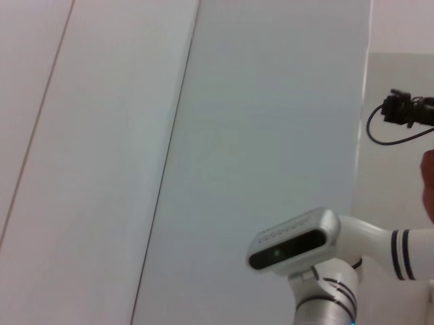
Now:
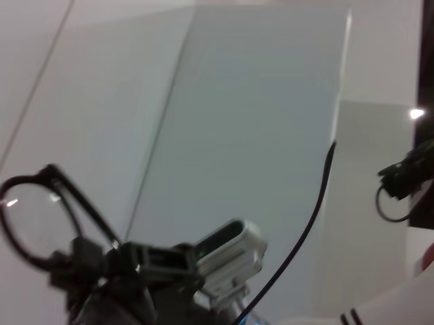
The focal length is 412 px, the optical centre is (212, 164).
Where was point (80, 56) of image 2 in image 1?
[99, 21]
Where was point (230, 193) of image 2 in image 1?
[257, 156]
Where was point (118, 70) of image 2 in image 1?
[137, 33]
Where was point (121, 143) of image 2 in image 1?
[145, 110]
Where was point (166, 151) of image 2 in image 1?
[189, 115]
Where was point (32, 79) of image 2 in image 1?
[54, 49]
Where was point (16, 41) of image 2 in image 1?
[35, 9]
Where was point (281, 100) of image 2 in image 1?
[307, 56]
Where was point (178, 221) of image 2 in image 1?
[206, 187]
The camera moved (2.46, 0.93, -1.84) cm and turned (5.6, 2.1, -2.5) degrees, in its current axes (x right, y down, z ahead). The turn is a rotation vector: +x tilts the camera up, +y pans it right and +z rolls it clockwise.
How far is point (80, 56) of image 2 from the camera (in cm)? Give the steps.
Match in image 1: (99, 21)
Lens distortion: small
Corrected for the turn = (99, 21) rotated by (-5.6, -2.1, 2.5) degrees = (92, 59)
Parallax in x = 92 - 80 = 12 px
Pixels from centre = 92 - 212 = -120 px
Depth = (focal length × move right - pixels from centre × move ahead) / parallax = (412 × 2.46 - (-120) × (-1.84)) / 12 = (1013.52 - 220.8) / 12 = 792.72 / 12 = 66.1 cm
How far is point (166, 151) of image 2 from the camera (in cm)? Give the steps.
Match in image 1: (189, 115)
Lens distortion: small
Corrected for the turn = (189, 115) rotated by (-5.6, -2.1, 2.5) degrees = (175, 154)
Parallax in x = 175 - 166 = 9 px, too small to triangulate
Depth by eye ≈ 95.4 cm
